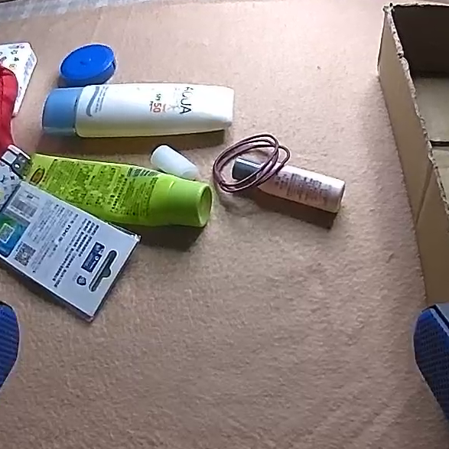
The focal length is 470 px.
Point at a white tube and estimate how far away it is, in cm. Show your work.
Position in the image: (147, 108)
Endpoints: (137, 83), (137, 138)
Size in the image = 138 − 83 = 55 px
Actual size ≈ 4.2 cm
Distance = focal length × actual size ÷ size in the image = 470 × 4.2 ÷ 55 = 35.9 cm
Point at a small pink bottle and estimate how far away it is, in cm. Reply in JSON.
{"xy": [300, 184], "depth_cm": 28.5}
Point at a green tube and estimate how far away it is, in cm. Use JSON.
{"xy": [127, 189], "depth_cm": 30.2}
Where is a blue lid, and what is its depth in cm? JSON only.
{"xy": [86, 63], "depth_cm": 39.7}
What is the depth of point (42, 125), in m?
0.346
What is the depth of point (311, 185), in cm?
28.3
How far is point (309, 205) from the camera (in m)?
0.287
